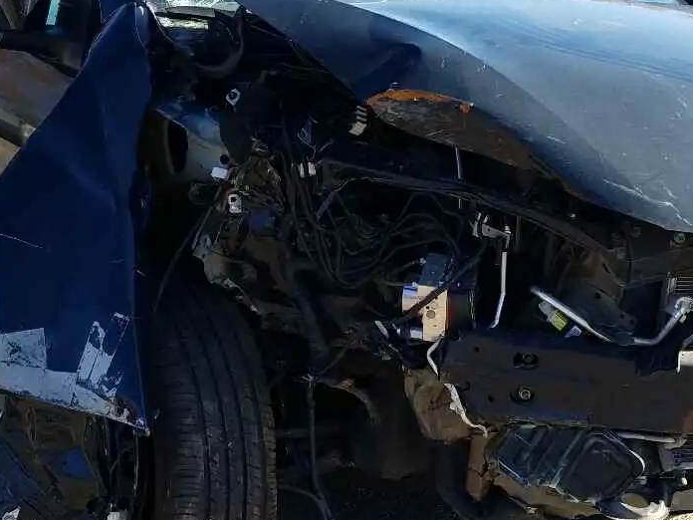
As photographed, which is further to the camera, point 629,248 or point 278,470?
point 278,470

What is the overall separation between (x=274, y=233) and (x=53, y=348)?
505 mm

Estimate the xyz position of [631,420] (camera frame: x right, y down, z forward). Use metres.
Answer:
(0.51, 0.29, 2.30)

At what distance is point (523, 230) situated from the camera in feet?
7.71

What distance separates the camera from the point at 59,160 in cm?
272

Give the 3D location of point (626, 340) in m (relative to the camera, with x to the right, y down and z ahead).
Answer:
(0.49, 0.14, 2.28)

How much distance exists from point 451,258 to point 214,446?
65 cm

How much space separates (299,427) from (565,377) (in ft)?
2.43

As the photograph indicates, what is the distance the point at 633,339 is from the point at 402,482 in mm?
1438

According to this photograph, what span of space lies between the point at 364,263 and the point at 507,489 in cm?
50

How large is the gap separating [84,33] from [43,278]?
646 millimetres

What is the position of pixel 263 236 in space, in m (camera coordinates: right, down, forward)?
(-0.16, -0.05, 2.57)

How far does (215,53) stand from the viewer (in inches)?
107

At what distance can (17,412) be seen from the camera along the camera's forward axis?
2885 mm

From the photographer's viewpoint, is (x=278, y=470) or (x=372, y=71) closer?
(x=372, y=71)

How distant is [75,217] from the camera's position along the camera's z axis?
2662 millimetres

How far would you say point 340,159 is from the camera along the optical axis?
2.43 metres

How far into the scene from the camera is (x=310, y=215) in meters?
2.49

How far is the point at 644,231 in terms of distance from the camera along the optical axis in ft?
7.44

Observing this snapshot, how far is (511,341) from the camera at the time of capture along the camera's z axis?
7.40ft
